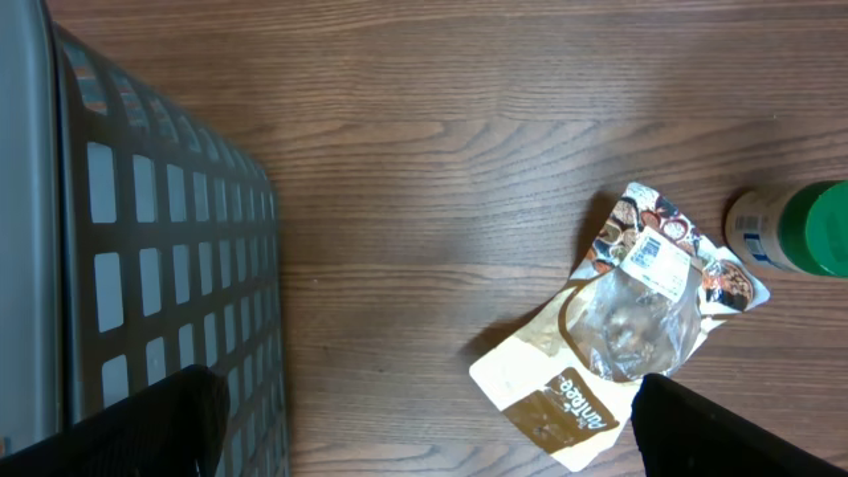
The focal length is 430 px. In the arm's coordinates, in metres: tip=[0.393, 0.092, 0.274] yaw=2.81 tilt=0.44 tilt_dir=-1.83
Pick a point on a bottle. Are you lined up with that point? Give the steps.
Bottle: pixel (787, 219)
Spot straight below the gripper: (435, 272)
Error right in the image ~ 0.241 m
Error up in the image ~ 0.047 m
Image right, in the arm's axes = (cos(yaw), sin(yaw)) = (cos(2.81), sin(2.81)) = (-0.946, 0.326)
Image up, in the arm's axes = (-sin(yaw), cos(yaw)) = (-0.326, -0.946)
Move = error right * image right + error up * image up = 0.241 * (-0.946, 0.326) + 0.047 * (-0.326, -0.946) = (-0.243, 0.034) m
New position = tip + move = (0.393, 0.092) + (-0.243, 0.034) = (0.150, 0.126) m
Distance to move = sqrt((-0.243)**2 + 0.034**2) = 0.245 m
Lined up (within 0.02 m)? 0.245 >= 0.02, so no
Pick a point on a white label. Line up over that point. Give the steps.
White label: pixel (655, 264)
Spot straight below the gripper: (435, 272)
Error right in the image ~ 0.164 m
Error up in the image ~ 0.013 m
Image right, in the arm's axes = (cos(yaw), sin(yaw)) = (cos(2.81), sin(2.81)) = (-0.946, 0.326)
Image up, in the arm's axes = (-sin(yaw), cos(yaw)) = (-0.326, -0.946)
Move = error right * image right + error up * image up = 0.164 * (-0.946, 0.326) + 0.013 * (-0.326, -0.946) = (-0.159, 0.041) m
New position = tip + move = (0.393, 0.092) + (-0.159, 0.041) = (0.234, 0.133) m
Distance to move = sqrt((-0.159)**2 + 0.041**2) = 0.164 m
Lined up before moving (within 0.02 m)? 0.164 >= 0.02, so no
